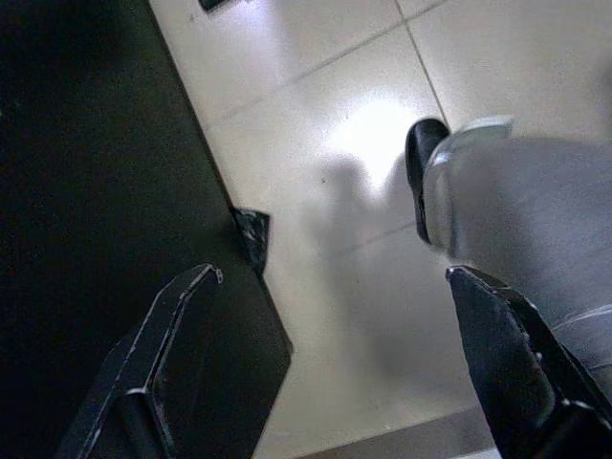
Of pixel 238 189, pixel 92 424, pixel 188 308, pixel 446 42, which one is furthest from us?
pixel 238 189

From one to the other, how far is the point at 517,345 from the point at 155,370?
0.07m

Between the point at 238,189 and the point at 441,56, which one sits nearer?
the point at 441,56

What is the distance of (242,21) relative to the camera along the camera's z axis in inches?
24.69

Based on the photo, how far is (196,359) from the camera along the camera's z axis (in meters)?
0.09

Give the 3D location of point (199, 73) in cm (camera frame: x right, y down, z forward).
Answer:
(-18.4, -26.0, 64.9)

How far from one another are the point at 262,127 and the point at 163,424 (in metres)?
0.62

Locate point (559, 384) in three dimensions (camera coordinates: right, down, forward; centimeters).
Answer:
(4.3, 2.7, 6.7)

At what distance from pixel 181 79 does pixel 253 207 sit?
248 mm

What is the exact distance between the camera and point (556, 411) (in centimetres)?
6.6

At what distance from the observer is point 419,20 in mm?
590

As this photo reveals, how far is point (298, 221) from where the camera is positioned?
2.238 ft

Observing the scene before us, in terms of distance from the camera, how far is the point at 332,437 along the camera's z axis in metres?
0.74

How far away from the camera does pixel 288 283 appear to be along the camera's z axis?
0.70 meters

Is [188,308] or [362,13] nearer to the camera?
[188,308]

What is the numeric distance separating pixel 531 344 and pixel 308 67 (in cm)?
62.2

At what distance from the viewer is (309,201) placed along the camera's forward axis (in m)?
0.67

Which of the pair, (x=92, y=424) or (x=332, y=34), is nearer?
(x=92, y=424)

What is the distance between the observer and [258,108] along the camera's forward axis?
65.2 cm

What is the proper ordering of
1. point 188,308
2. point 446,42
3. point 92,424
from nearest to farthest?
point 92,424
point 188,308
point 446,42

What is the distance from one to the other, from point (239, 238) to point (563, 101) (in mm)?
564

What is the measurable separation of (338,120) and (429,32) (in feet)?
0.62

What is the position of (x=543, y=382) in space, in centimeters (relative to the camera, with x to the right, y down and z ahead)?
(4.1, 2.7, 6.9)
